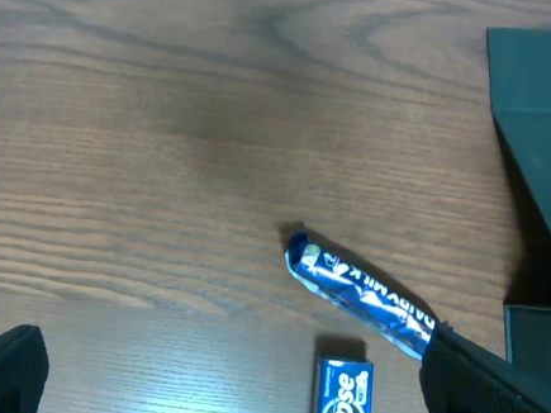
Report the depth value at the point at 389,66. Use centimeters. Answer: 37.3 centimeters.
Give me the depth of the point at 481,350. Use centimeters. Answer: 8.5 centimeters.
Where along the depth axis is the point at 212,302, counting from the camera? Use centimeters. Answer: 32.5 centimeters.
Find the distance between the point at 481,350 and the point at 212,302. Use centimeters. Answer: 26.2 centimeters.
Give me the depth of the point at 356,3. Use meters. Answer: 0.381 meters.
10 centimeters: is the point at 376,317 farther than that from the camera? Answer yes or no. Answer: Yes.
